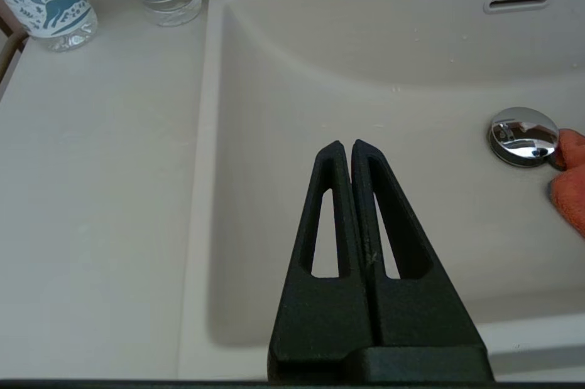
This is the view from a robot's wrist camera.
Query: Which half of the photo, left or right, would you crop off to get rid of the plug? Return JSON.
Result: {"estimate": "right"}
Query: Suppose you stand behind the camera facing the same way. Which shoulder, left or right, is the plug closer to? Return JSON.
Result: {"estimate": "right"}
